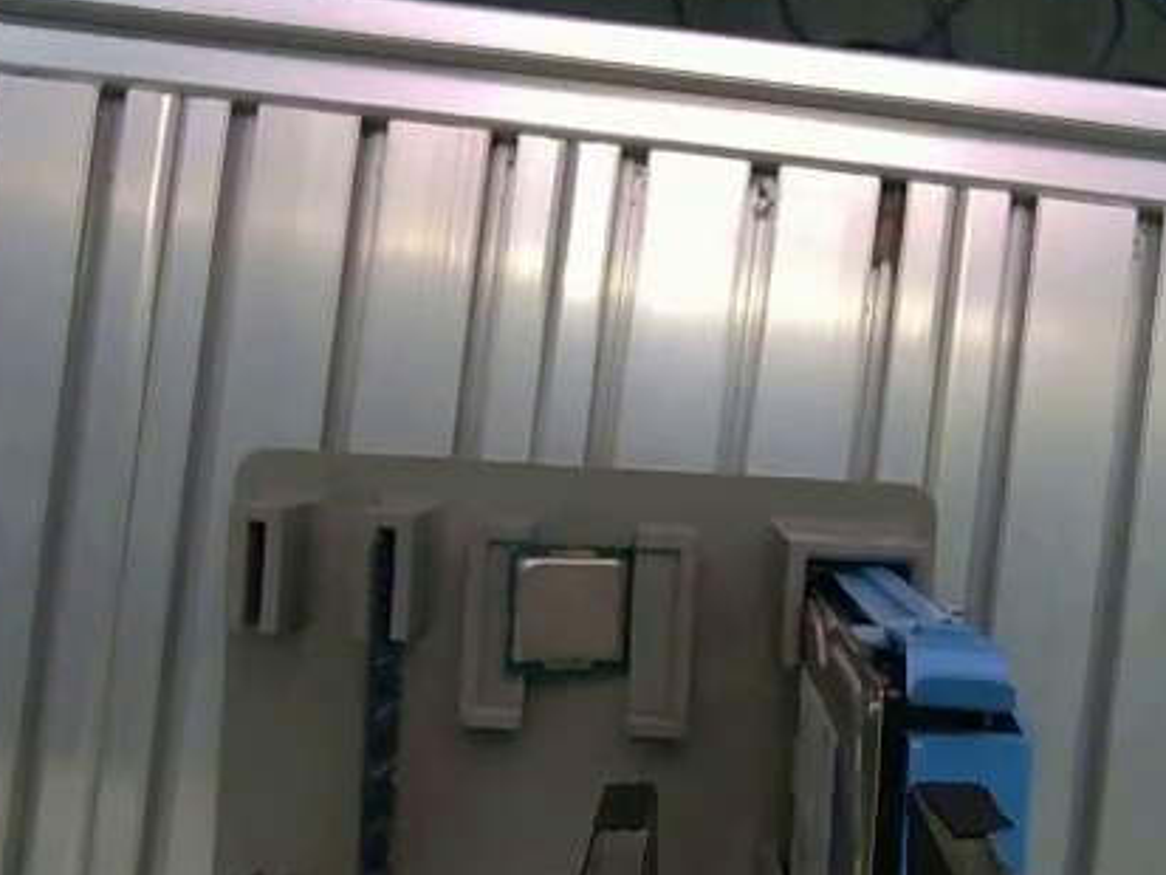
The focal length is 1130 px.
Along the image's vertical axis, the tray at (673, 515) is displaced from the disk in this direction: up.
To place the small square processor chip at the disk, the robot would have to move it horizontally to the right in the image.
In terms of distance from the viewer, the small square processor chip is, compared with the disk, farther.
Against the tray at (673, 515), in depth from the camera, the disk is closer.
